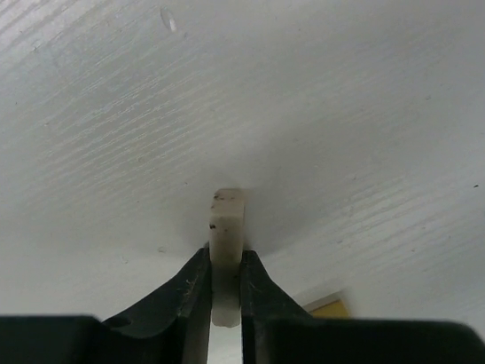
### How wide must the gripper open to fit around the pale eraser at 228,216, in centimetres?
1 centimetre

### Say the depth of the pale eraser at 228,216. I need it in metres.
0.12 metres

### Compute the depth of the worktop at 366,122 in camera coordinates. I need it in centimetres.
12 centimetres

